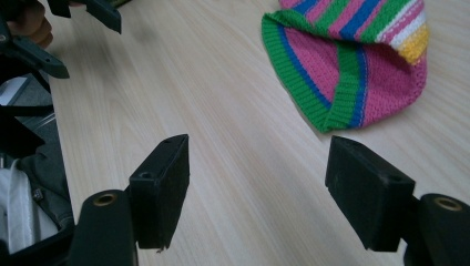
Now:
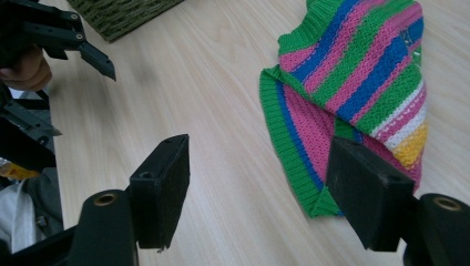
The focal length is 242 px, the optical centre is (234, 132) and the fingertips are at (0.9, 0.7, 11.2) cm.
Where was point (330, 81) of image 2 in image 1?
[331, 9]
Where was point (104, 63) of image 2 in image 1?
[111, 12]
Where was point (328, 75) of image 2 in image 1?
[329, 6]
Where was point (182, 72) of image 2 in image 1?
[183, 29]
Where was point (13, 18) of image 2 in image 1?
out of view
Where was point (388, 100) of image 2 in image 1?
[389, 8]
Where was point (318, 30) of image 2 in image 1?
out of view
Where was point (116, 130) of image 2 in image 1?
[119, 84]
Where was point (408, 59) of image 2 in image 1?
out of view
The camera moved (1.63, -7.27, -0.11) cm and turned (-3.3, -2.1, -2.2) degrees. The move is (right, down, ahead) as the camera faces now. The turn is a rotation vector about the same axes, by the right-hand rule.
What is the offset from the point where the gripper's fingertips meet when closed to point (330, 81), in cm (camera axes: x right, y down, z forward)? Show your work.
Match in image 1: (331, 9)
Lens distortion: small
Without the rotation = (331, 9) rotated by (3.3, 2.1, 2.2) degrees = (350, -7)
Parallax in y = -7 - 81 = -88 px
Pixels from centre = -7 - 132 = -139 px
Depth = (focal length × move down - pixels from centre × move ahead) / parallax = (242 × (-7.27) - (-139) × (-0.11)) / (-88) = (-1759.34 - 15.29) / (-88) = -1774.63 / (-88) = 20.2 cm
Right of the camera = (x - centre x) × depth / focal length = (330 - 234) × 20.2 / 242 = 8.0 cm
Down from the camera = (y - centre y) × depth / focal length = (81 - 132) × 20.2 / 242 = -4.3 cm
From the fingertips = (right, down, depth) - fingertips = (8.0, -4.3, 20.2) - (0.9, 0.7, 11.2) = (7.1, -5.0, 9.0) cm
Between the fingers? no
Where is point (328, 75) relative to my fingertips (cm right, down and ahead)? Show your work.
Match in image 1: (329, 6)
Lens distortion: small
Without the rotation = (329, 6) rotated by (3.3, 2.1, 2.2) degrees = (348, -10)
Parallax in y = -10 - 75 = -85 px
Pixels from centre = -10 - 132 = -142 px
Depth = (focal length × move down - pixels from centre × move ahead) / parallax = (242 × (-7.27) - (-142) × (-0.11)) / (-85) = (-1759.34 - 15.62) / (-85) = -1774.96 / (-85) = 20.9 cm
Right of the camera = (x - centre x) × depth / focal length = (328 - 234) × 20.9 / 242 = 8.1 cm
Down from the camera = (y - centre y) × depth / focal length = (75 - 132) × 20.9 / 242 = -4.9 cm
From the fingertips = (right, down, depth) - fingertips = (8.1, -4.9, 20.9) - (0.9, 0.7, 11.2) = (7.2, -5.6, 9.7) cm
Between the fingers? no
